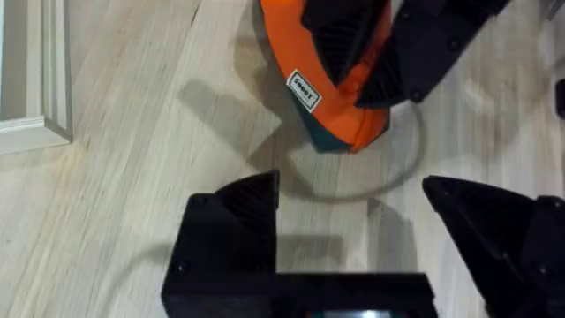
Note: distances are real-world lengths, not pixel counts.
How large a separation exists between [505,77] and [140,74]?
0.396 metres

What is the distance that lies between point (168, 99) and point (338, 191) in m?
0.191

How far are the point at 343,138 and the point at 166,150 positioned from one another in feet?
0.548

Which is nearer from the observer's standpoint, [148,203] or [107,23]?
[148,203]

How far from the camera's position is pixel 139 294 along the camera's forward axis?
0.880ft

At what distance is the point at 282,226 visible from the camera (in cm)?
29.3

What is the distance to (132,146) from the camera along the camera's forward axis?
0.306m

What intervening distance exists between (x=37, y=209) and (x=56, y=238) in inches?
1.25

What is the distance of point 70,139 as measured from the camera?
30.1 centimetres

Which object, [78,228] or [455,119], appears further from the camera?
[455,119]

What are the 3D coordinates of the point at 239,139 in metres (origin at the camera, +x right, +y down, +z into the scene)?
(-0.039, -0.023, 0.315)

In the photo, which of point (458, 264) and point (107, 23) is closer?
point (458, 264)

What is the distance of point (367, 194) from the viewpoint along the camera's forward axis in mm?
308

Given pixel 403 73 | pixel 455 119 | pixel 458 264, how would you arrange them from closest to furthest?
pixel 403 73 → pixel 458 264 → pixel 455 119

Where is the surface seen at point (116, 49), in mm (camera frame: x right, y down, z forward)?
(-170, -118, 336)

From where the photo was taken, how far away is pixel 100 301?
0.265 meters

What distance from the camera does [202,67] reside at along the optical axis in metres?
0.336

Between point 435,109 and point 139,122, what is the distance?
0.304 metres

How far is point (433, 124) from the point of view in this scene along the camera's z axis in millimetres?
336

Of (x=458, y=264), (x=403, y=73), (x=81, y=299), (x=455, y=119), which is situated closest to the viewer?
(x=403, y=73)

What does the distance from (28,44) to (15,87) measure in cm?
5.4

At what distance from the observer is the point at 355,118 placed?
0.271 meters

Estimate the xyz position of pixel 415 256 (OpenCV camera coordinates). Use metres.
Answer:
(0.124, 0.086, 0.294)
